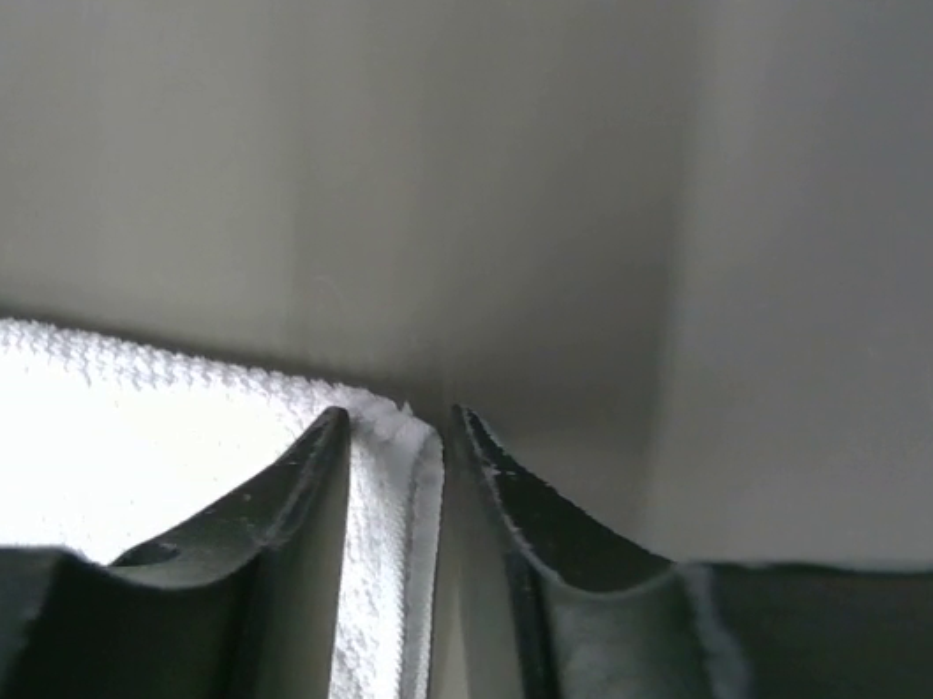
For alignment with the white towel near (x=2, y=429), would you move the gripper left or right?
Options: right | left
left
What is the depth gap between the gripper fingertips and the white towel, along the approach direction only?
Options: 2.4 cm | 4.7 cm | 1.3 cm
2.4 cm
